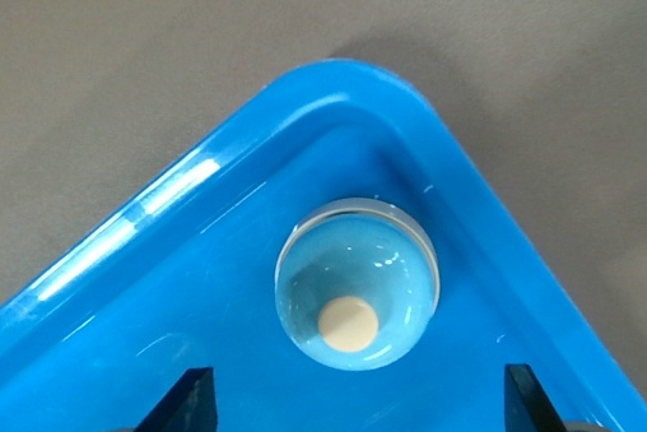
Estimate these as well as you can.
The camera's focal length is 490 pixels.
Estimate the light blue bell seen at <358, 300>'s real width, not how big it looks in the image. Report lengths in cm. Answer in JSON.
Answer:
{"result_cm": 5.8}
